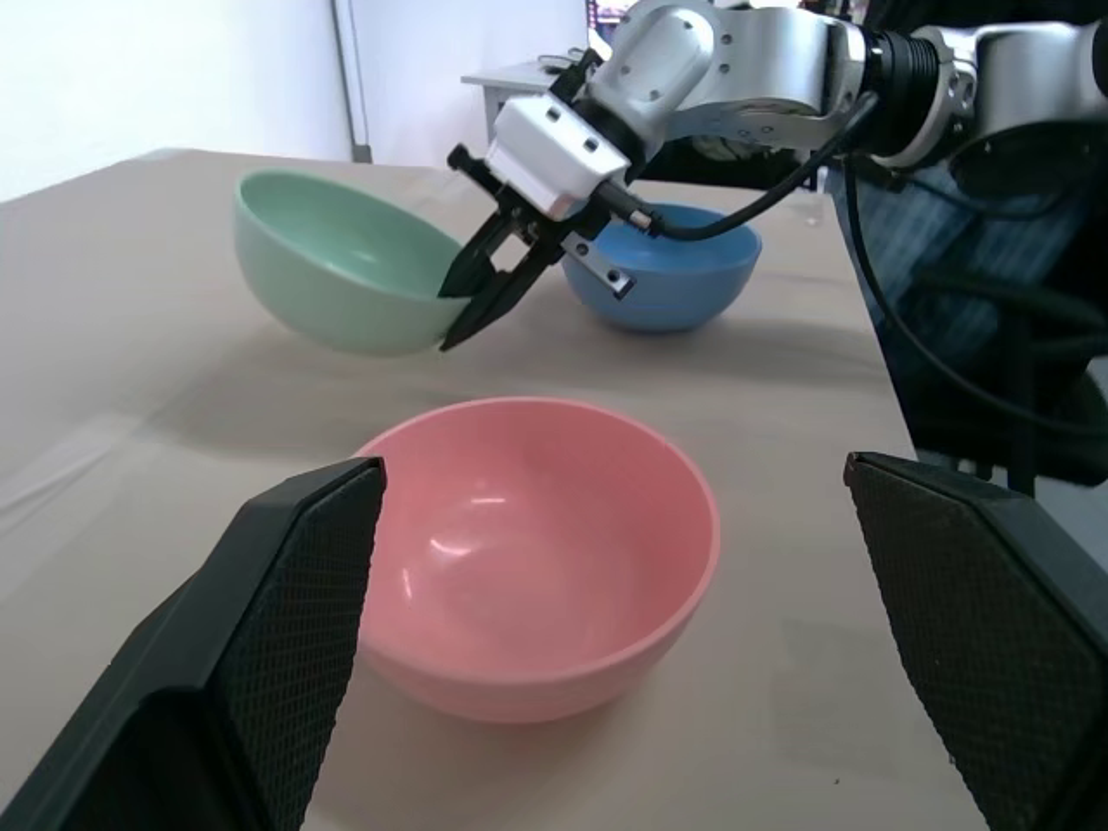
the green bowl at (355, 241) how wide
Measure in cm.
11.1 cm

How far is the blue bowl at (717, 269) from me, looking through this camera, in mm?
417 mm

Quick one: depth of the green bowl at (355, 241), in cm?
40.5 cm

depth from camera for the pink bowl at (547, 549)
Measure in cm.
27.1 cm

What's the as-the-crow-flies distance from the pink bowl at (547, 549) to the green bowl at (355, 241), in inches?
9.3 in

